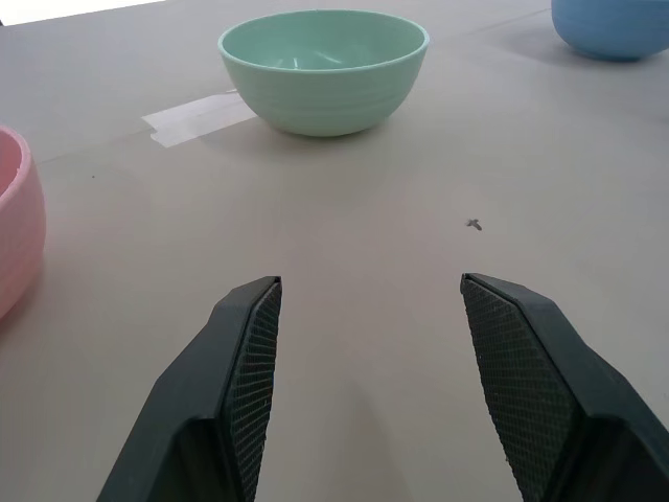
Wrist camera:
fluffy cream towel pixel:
Not in the image.
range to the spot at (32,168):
0.160 meters.
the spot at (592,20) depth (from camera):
0.363 meters.
